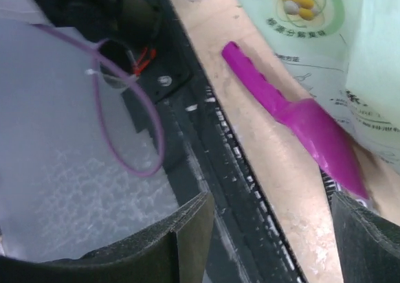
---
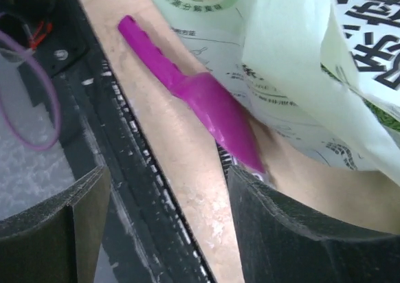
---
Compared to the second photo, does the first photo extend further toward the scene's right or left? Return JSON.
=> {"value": "left"}
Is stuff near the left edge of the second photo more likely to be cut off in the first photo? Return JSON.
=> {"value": "no"}
